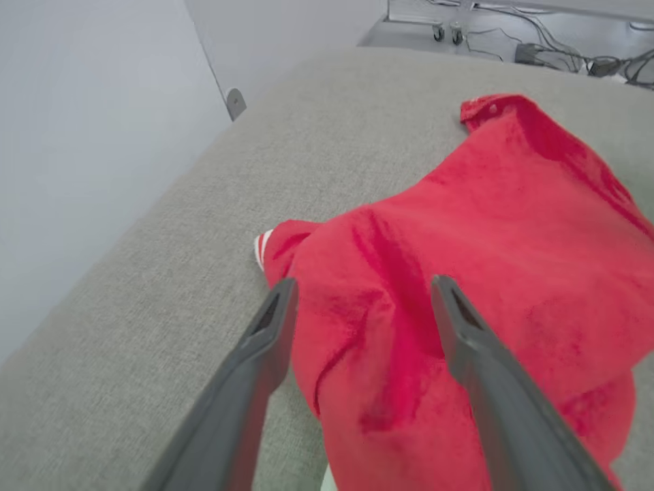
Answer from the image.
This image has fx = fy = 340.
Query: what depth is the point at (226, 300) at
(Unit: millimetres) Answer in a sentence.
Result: The point at (226, 300) sits 232 mm from the camera.
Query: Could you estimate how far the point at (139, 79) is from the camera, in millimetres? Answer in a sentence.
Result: Relative to the camera, the point at (139, 79) sits at a depth of 356 mm.
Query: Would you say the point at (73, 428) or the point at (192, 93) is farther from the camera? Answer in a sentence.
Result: For the point at (73, 428) versus the point at (192, 93), the deeper object is the point at (192, 93).
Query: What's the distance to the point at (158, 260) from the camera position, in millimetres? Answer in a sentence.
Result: The image puts the point at (158, 260) at a depth of 269 mm.
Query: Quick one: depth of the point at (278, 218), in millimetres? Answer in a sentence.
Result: From the lens, the point at (278, 218) is about 266 mm away.
